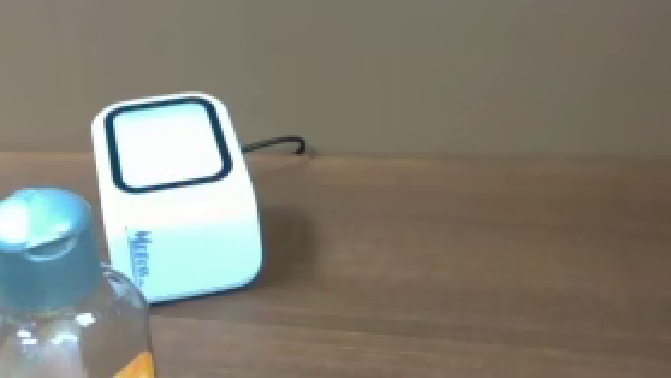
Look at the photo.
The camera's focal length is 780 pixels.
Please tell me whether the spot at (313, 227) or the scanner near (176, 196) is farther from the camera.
spot at (313, 227)
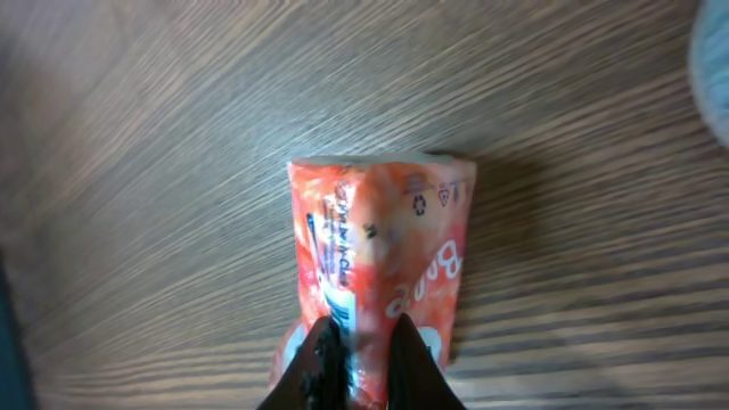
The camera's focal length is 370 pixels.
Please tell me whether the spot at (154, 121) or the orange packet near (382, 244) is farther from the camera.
spot at (154, 121)
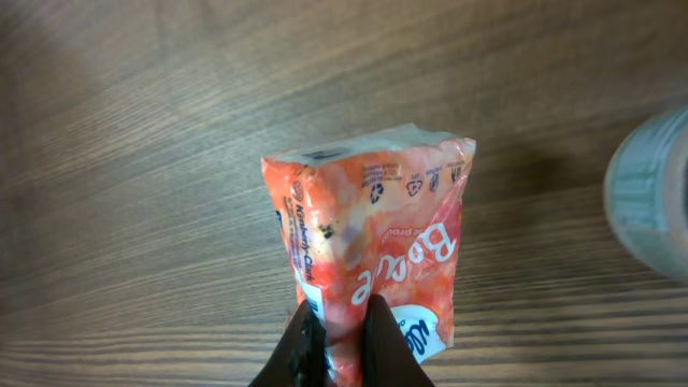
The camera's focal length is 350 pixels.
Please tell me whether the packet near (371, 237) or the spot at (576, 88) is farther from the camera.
spot at (576, 88)
